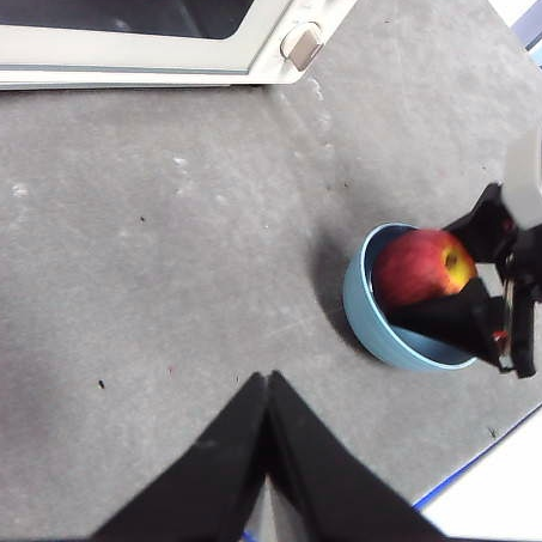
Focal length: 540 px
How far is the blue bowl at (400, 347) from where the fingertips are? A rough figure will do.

267 millimetres

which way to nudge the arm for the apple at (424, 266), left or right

Right

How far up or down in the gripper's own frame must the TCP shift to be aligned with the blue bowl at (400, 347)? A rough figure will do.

119 millimetres down

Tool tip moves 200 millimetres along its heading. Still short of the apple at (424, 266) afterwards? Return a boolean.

True

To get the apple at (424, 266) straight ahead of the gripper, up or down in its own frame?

Down

